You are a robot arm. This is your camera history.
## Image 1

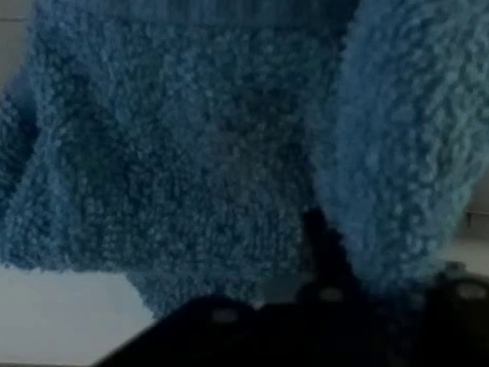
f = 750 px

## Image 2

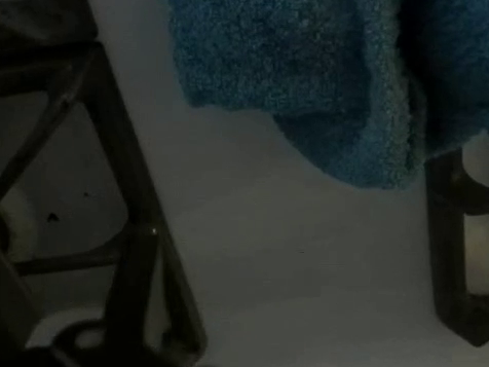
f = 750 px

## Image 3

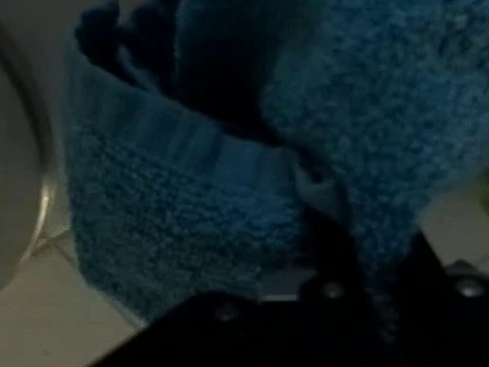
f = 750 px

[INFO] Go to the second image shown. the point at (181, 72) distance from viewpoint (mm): 323
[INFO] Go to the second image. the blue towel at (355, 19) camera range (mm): 283
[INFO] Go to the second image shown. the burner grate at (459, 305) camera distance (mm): 445
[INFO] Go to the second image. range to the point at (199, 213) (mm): 418
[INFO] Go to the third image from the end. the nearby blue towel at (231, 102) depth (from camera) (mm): 151
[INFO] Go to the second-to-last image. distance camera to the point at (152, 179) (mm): 403
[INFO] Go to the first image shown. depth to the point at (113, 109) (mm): 156
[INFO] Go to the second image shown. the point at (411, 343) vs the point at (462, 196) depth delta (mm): 86
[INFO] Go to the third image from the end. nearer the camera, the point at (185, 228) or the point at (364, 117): point at (364, 117)
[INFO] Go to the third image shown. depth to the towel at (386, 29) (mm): 127
